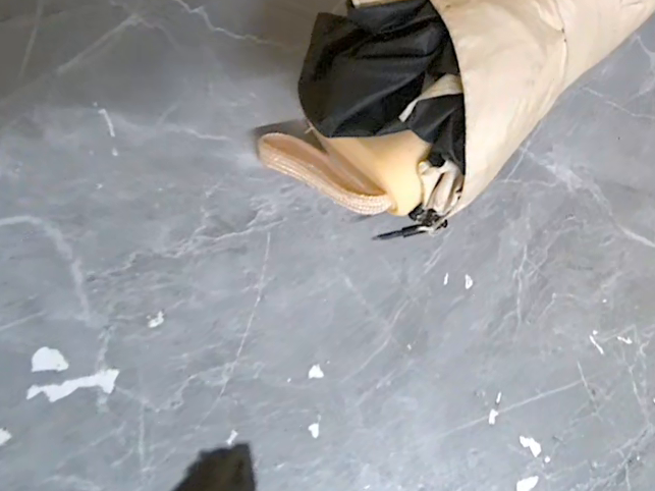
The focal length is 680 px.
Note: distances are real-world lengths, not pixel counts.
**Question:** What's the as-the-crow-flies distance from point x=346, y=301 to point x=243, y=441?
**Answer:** 0.053 meters

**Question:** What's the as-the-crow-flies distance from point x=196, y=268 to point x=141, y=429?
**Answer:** 0.048 meters

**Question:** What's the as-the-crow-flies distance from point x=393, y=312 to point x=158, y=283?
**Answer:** 0.082 meters

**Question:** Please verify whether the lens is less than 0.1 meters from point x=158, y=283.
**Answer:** No

